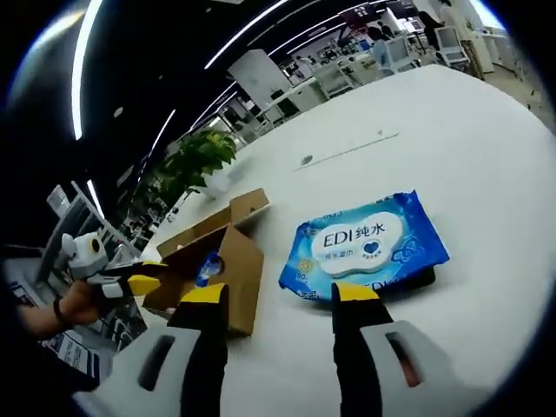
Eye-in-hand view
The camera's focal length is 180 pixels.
- distance the point at <313, 90> to the blue wipes pack at <365, 243>: 3.0 m
- the blue wipes pack at <365, 243> depth (from camera): 0.2 m
- the point at <188, 241> to the point at <174, 143> dist: 6.1 m
- the point at <251, 69> observed depth: 4.4 m
